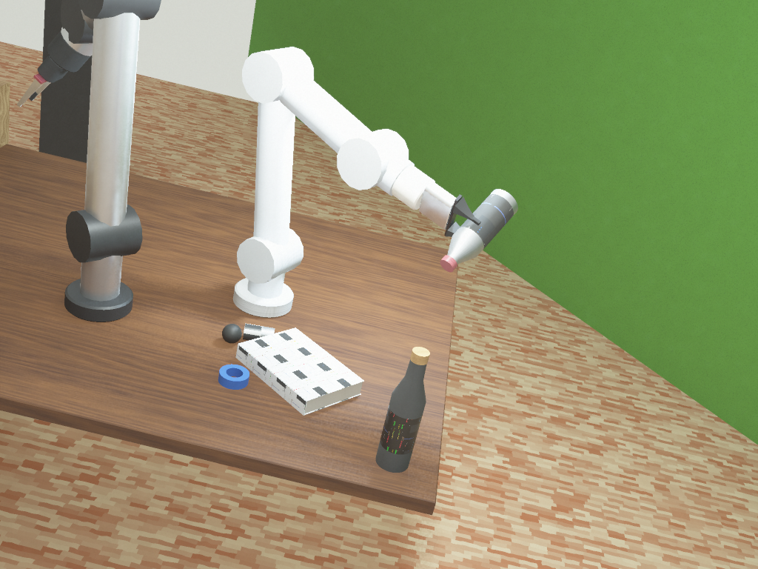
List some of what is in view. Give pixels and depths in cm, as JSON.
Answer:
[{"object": "battery", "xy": [256, 332], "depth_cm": 186.3}, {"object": "ball", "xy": [232, 333], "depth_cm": 183.3}]

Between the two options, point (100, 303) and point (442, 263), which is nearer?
point (442, 263)

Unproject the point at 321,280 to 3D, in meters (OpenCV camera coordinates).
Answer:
(-0.137, -0.010, 2.185)

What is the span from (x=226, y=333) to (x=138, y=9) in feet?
2.076

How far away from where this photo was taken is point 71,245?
5.887ft

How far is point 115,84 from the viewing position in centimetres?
164.2

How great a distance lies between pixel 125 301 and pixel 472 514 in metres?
1.461

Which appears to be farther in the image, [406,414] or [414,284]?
[414,284]

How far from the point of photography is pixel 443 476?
9.842ft

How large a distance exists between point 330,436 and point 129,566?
1.041 metres

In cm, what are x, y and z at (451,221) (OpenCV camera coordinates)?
(13.5, -11.9, 172.0)

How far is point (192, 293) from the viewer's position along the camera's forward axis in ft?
6.579

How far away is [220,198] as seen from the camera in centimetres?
249.0

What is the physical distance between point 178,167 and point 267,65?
323.0 centimetres

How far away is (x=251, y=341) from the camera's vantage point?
71.49 inches

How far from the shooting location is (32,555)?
92.99 inches

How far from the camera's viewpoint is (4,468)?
261.9 centimetres

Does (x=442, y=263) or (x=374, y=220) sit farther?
(x=374, y=220)
